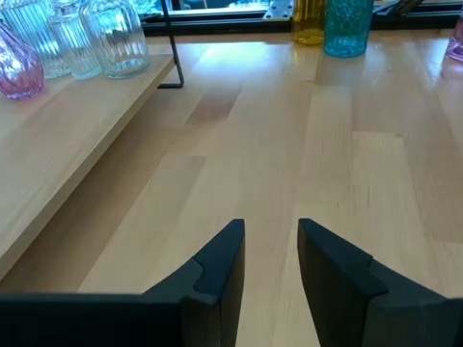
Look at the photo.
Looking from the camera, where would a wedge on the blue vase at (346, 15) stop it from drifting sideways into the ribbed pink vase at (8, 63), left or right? left
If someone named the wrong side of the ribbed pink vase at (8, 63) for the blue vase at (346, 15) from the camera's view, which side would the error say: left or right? left
